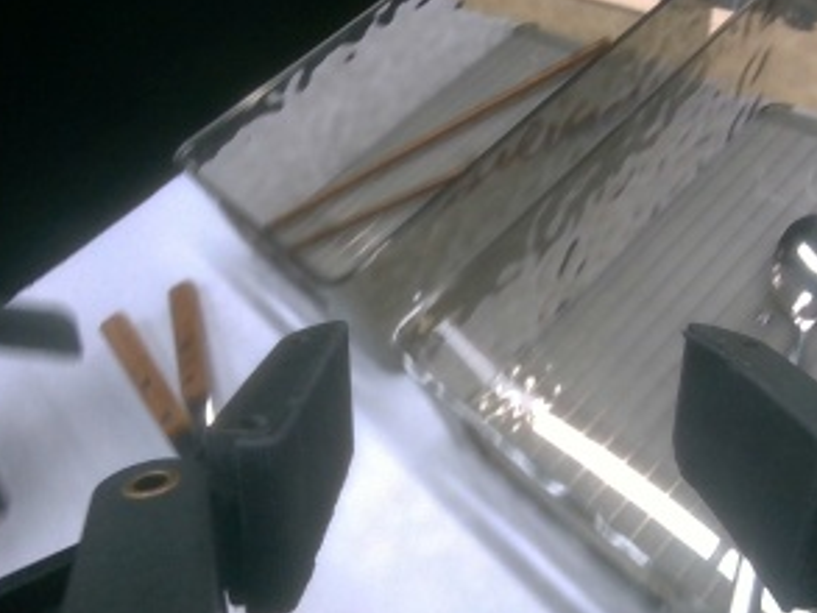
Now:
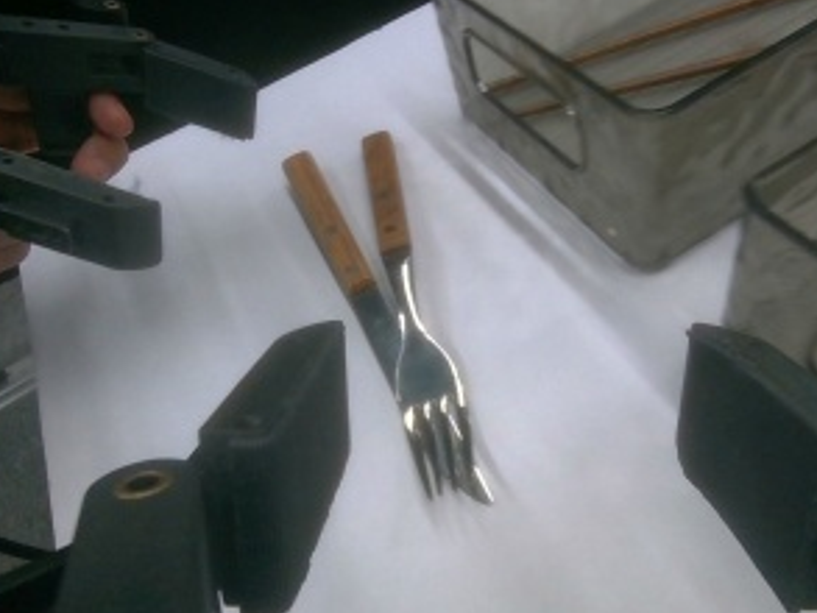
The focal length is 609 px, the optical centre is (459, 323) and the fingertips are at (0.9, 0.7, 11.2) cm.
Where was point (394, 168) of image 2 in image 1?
[197, 315]
